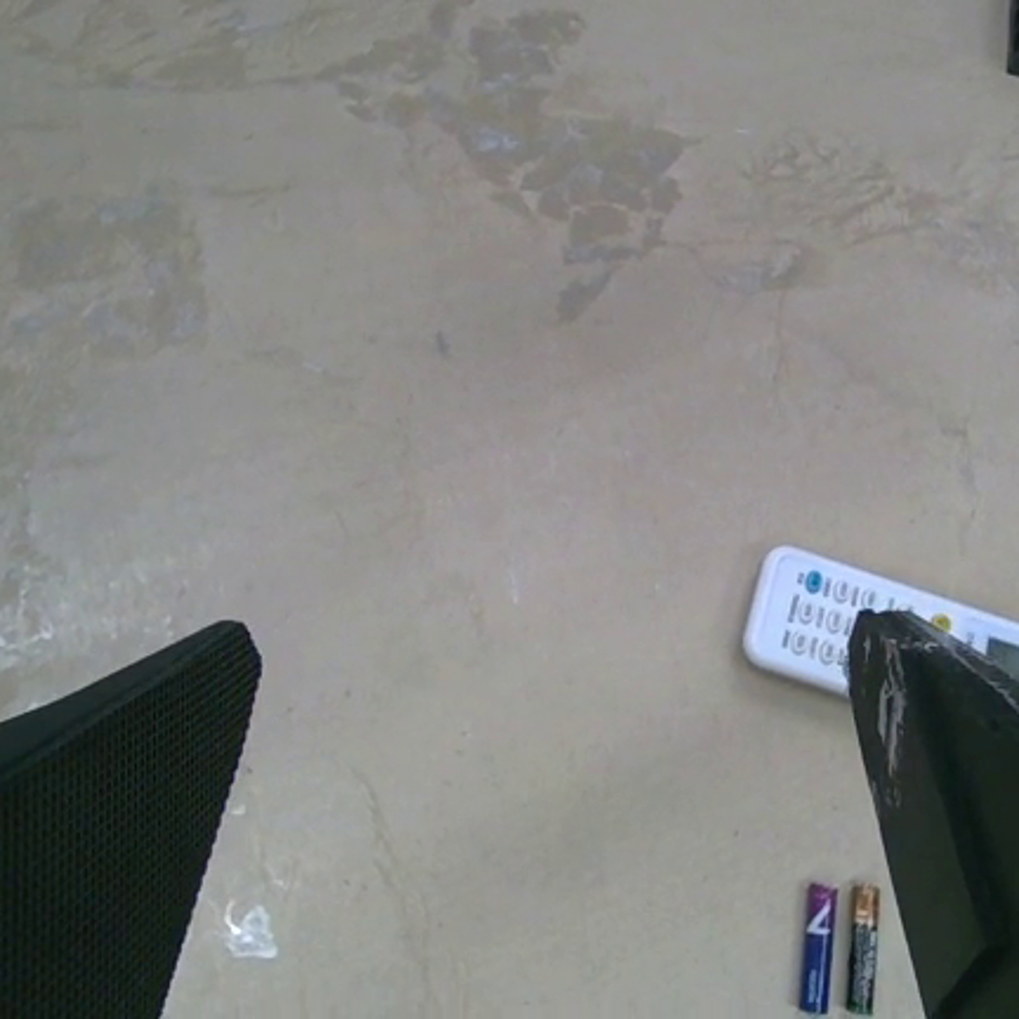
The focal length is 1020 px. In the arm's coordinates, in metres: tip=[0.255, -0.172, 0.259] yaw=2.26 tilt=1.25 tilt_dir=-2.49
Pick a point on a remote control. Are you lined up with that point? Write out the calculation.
Remote control: pixel (814, 593)
Where the gripper would land, going straight down: (511, 787)
Offset right in the picture ≈ 0.113 m
Offset up in the picture ≈ 0.071 m
Picture right, in the arm's axes = (cos(yaw), sin(yaw)) = (cos(2.26), sin(2.26)) = (-0.636, 0.772)
Picture up, in the arm's axes = (-sin(yaw), cos(yaw)) = (-0.772, -0.636)
Move = offset right × picture right + offset up × picture up = 0.113 × (-0.636, 0.772) + 0.071 × (-0.772, -0.636) = (-0.127, 0.042) m
Goal = tip + move = (0.255, -0.172) + (-0.127, 0.042) = (0.128, -0.130) m
Distance to move = √((-0.127)² + 0.042²) = 0.134 m
Lined up (within 0.02 m)? 0.134 ≥ 0.02, so no
